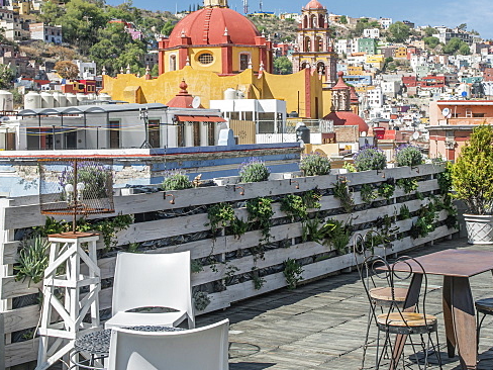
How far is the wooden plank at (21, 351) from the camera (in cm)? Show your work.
Edges: (5, 356), (37, 349)
True size ≈ 20.7 cm
Apparent size = sqrt((37 - 5)^2 + (356 - 349)^2) = 33 px
Focal length ≈ 830 px
Distance from the camera = focal length * true size / apparent size = 830 * 20.7 / 33 = 520.6 cm
